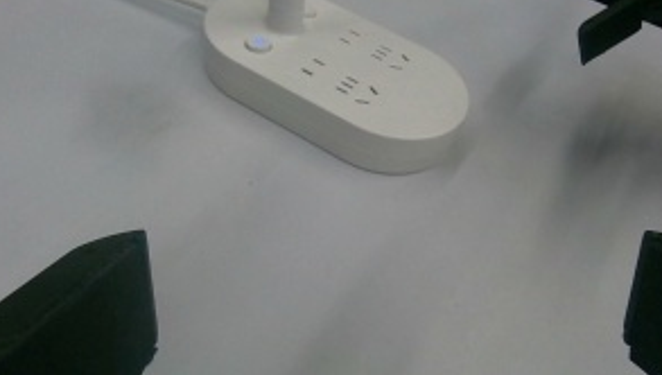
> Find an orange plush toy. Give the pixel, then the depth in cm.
orange plush toy not visible
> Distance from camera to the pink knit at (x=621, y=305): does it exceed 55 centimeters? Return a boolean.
not in view
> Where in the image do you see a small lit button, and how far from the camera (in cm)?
(x=256, y=44), 30.1 centimeters
